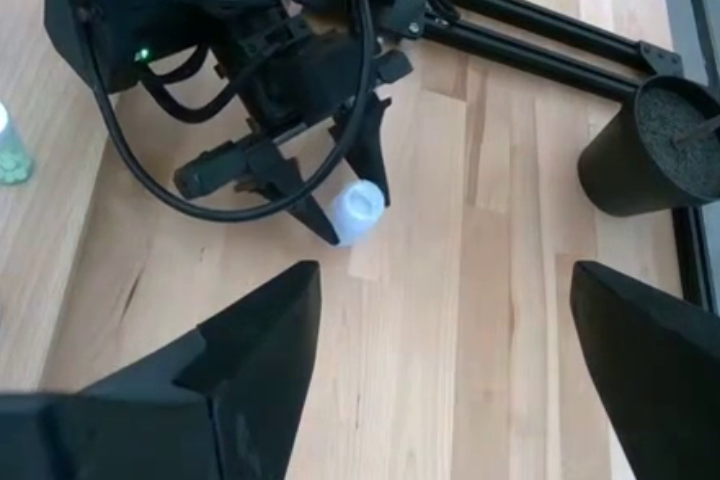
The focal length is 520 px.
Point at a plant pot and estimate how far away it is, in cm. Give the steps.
Position in the image: (635, 180)
Endpoints: (617, 114), (706, 203)
Apparent span = sqrt((706 - 617)^2 + (203 - 114)^2) = 126 px
Actual span ≈ 10.4 cm
Distance = focal length * actual span / apparent span = 520 * 10.4 / 126 = 42.9 cm
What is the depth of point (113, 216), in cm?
36.2
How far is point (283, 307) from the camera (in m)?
0.085
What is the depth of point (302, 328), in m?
0.101
